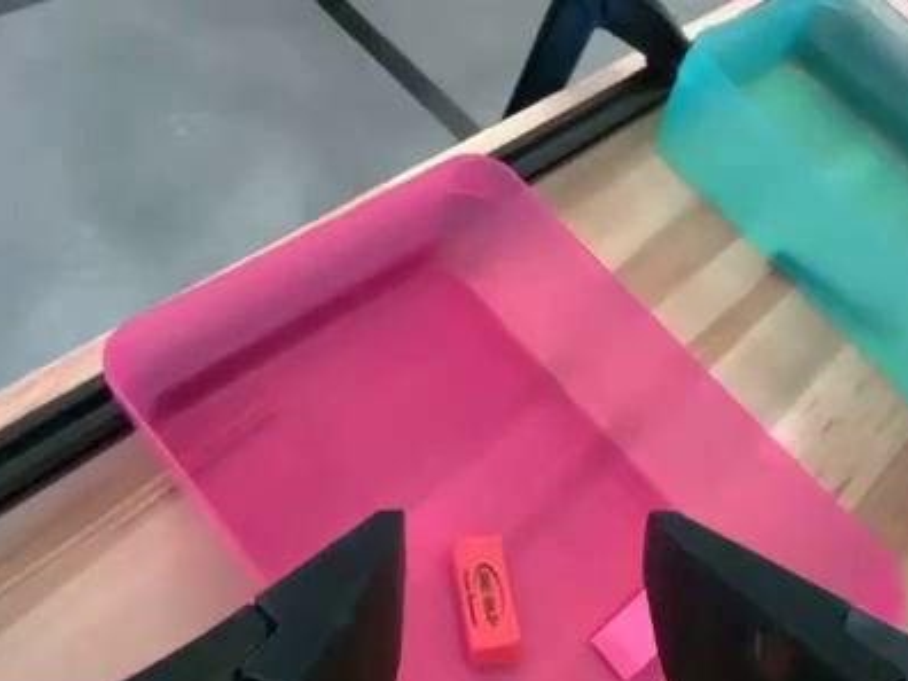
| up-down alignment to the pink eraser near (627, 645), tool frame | Down by 0.136 metres. |
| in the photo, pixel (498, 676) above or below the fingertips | Below. |
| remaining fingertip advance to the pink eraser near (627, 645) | 0.159 metres. |
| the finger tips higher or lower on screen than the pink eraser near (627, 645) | Higher. |
